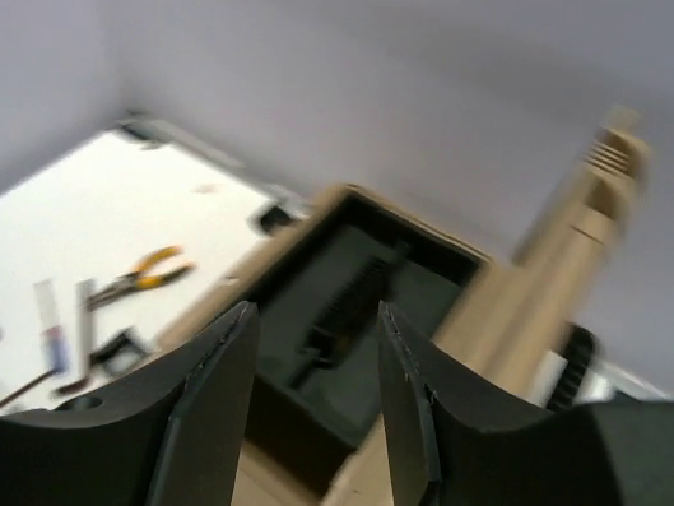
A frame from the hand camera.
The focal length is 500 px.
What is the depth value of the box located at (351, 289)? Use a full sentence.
In camera coordinates, the box located at (351, 289) has a depth of 56.3 cm.

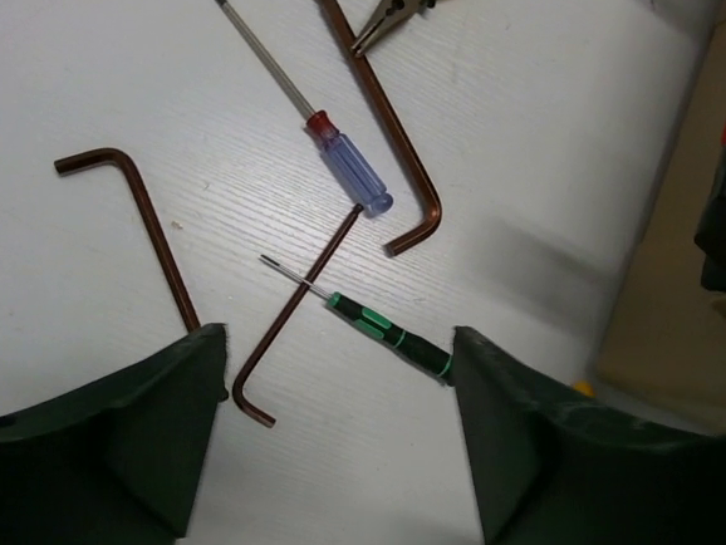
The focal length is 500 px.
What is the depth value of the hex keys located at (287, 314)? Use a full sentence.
In camera coordinates, the hex keys located at (287, 314) has a depth of 29.9 cm.

